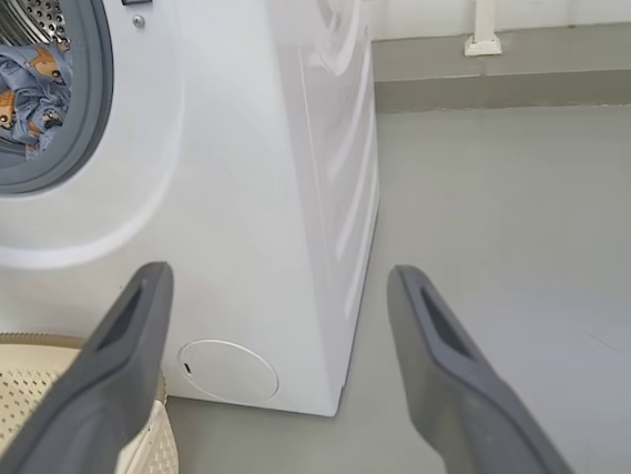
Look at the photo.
pixel column 333, row 232 depth from viewpoint: 0.505 m.
pixel column 368, row 189 depth estimate: 0.708 m.
more distant of pixel column 426, row 82 / pixel column 238, row 173: Pixel column 426, row 82.
range to pixel column 478, row 283: 0.703 m.
